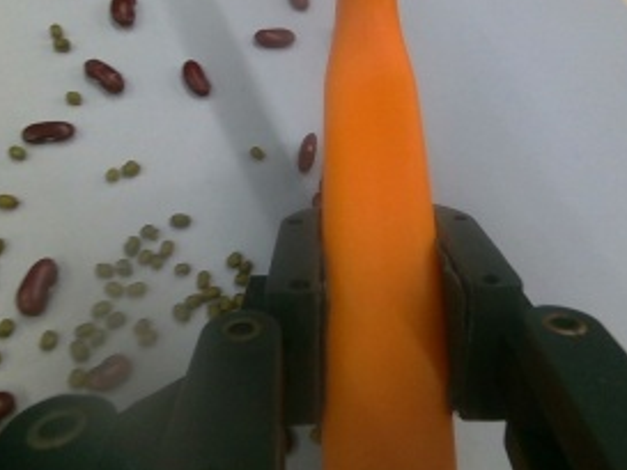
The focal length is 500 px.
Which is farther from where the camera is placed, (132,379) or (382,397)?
(132,379)

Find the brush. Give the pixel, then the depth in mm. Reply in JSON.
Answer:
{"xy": [377, 118], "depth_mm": 85}

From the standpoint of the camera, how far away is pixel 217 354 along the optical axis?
6.6 cm

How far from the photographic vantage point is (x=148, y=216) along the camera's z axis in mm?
155

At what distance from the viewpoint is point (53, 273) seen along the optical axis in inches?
5.49

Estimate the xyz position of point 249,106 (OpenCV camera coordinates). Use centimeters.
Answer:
(-2.3, -4.7, 18.1)

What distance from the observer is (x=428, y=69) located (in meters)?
0.21

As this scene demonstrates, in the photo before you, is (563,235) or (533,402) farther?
(563,235)

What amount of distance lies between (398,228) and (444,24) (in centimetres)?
18.2

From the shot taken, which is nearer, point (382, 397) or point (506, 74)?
point (382, 397)

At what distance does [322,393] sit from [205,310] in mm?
77

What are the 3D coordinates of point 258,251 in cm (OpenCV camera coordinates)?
(-1.7, 0.5, 15.8)

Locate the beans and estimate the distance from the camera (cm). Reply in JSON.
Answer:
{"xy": [40, 283], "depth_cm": 13.7}

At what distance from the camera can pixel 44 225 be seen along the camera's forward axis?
0.15 metres

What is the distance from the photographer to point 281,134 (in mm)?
179

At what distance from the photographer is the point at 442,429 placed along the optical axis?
72 millimetres

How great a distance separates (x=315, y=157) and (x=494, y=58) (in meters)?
0.11

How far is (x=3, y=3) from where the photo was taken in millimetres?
176

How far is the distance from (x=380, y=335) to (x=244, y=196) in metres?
0.10
